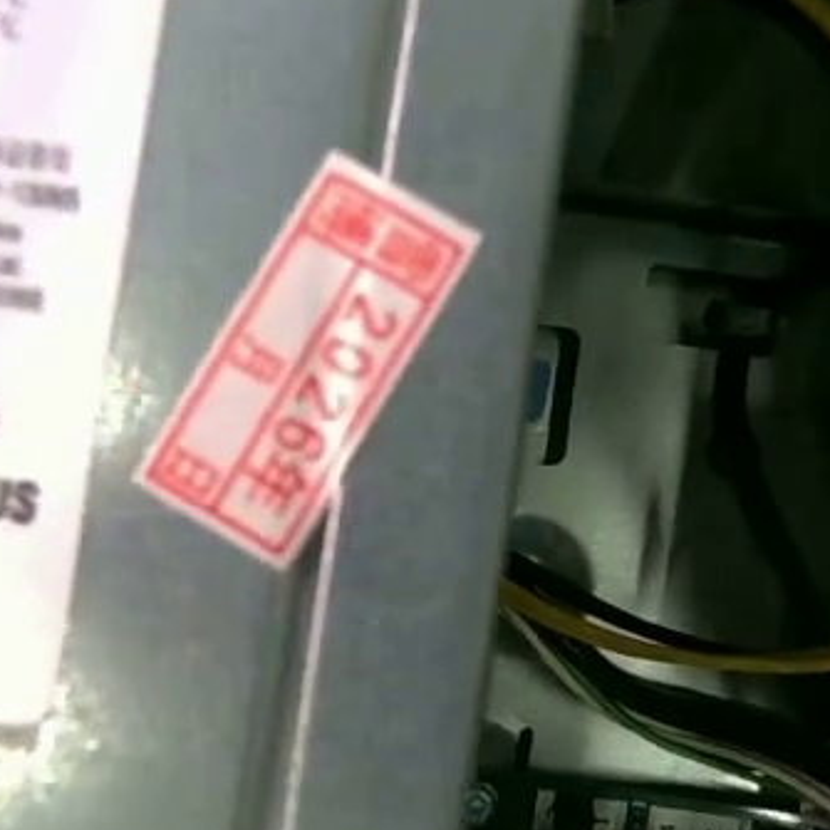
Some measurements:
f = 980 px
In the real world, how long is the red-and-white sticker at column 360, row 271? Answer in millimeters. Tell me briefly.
It comes to about 15 mm.
